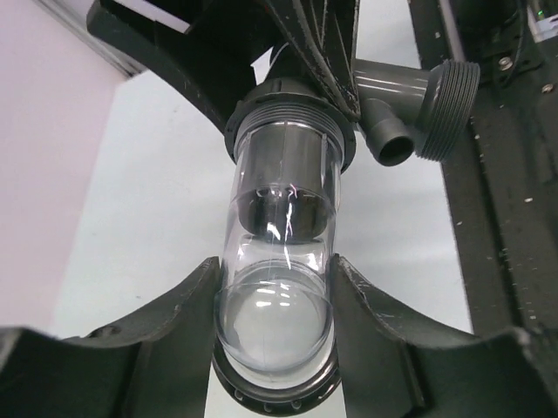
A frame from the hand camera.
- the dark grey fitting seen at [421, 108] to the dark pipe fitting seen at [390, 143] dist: 1.0 in
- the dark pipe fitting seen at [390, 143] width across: 0.8 in
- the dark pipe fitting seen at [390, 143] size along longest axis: 1.5 in
